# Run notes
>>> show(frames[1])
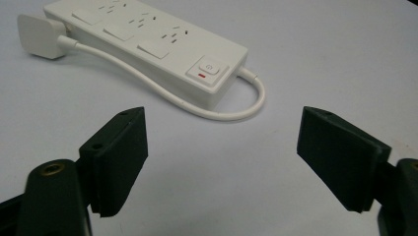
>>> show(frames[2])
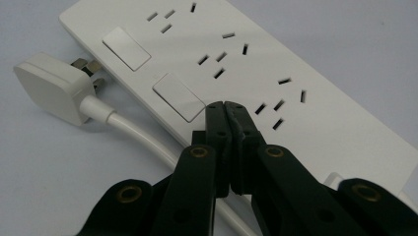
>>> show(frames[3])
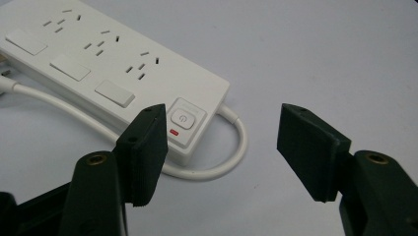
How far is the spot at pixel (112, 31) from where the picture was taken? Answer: Roughly 20.2 centimetres.
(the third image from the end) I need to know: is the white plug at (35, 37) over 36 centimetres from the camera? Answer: no
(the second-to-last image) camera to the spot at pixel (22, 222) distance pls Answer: Somewhere near 12.1 centimetres.
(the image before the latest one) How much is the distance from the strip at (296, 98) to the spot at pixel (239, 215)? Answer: Straight line: 7.3 centimetres.
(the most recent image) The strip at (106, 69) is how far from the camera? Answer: Approximately 18.0 centimetres.
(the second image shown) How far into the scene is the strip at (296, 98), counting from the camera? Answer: I'd estimate 12.1 centimetres.
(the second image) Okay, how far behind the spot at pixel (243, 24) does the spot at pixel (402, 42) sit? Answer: The gap is 2.9 centimetres.
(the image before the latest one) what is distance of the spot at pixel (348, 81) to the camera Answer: It's roughly 15.3 centimetres from the lens.
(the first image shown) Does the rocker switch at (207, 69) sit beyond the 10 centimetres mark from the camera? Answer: yes
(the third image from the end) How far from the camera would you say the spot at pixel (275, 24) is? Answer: That's 32.7 centimetres.
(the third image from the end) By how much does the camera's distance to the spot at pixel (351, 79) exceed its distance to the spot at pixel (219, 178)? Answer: It's 10.5 centimetres deeper.
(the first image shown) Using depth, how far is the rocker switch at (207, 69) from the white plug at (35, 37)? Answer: Approximately 16.5 centimetres.
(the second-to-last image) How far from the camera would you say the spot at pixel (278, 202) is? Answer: 6.0 centimetres.
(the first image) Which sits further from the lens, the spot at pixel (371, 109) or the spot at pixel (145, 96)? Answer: The spot at pixel (371, 109) is deeper.
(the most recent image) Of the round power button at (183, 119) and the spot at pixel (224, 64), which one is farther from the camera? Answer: The spot at pixel (224, 64), by depth.
